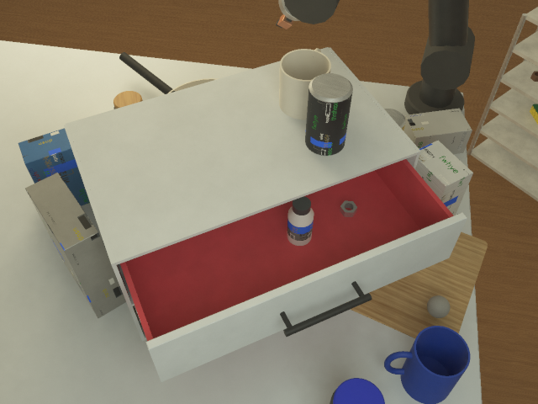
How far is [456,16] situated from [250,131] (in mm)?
514

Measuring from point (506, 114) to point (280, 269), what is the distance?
1.71 m

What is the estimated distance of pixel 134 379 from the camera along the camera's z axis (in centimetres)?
94.4

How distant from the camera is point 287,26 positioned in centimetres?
123.0

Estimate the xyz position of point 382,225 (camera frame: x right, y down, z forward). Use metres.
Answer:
(0.197, 0.040, 0.981)

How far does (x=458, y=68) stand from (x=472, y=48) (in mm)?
70

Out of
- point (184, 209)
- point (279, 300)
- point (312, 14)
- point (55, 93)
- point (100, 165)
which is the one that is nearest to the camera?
point (279, 300)

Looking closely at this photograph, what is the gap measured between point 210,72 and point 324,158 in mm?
637

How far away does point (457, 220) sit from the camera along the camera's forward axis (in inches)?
33.45

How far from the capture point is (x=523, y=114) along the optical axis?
227.5cm

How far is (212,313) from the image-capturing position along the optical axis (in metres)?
0.87

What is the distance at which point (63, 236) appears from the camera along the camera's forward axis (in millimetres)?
857

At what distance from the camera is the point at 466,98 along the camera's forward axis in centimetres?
277.3

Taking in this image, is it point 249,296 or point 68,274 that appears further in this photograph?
point 68,274

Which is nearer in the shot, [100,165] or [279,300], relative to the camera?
[279,300]

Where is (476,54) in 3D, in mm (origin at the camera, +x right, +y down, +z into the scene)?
(1101, -784, 2995)

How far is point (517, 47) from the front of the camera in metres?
2.10
